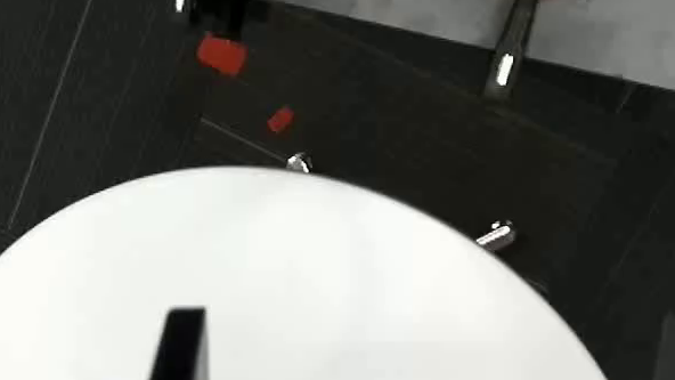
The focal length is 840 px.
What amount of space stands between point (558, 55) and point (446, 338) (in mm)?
204

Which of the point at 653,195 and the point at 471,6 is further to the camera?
the point at 653,195

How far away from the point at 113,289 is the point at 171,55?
79.3 cm

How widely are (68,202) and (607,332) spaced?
2.950 feet

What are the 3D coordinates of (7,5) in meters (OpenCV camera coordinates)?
(-0.544, -0.304, 1.363)

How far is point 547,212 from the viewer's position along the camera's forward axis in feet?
4.264

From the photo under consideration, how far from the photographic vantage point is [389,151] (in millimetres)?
1318

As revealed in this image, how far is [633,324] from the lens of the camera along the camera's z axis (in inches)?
51.45

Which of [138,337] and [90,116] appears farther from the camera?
[90,116]

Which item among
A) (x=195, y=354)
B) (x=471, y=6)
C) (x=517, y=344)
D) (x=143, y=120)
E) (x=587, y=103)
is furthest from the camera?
(x=143, y=120)

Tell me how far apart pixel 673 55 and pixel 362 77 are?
0.796 meters

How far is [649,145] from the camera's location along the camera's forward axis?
126.5cm

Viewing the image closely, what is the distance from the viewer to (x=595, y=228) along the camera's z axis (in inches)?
50.89

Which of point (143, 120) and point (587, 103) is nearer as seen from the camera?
point (587, 103)

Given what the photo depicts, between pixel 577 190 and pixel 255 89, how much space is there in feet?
1.688

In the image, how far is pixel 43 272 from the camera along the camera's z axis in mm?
605

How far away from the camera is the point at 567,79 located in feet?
4.162

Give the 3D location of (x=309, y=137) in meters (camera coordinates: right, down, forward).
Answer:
(-0.046, -0.082, 1.331)

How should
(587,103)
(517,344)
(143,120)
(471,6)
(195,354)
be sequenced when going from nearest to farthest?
(195,354) < (471,6) < (517,344) < (587,103) < (143,120)

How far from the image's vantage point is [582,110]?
1.271 m

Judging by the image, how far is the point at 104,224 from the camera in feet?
1.951

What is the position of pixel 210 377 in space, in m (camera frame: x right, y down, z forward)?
(-0.096, 0.141, 0.618)

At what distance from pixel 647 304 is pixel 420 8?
2.963 feet
